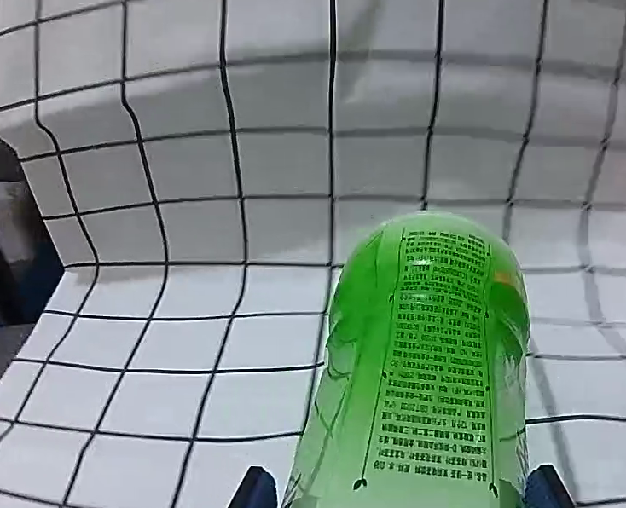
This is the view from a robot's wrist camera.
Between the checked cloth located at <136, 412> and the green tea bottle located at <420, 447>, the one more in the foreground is the green tea bottle.
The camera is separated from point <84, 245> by 29.0 cm.
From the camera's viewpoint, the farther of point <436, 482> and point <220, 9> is point <220, 9>.
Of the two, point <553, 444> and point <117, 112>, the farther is point <117, 112>.
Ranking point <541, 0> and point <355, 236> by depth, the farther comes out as point <355, 236>.
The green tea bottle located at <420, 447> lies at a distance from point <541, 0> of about 20.3 cm.
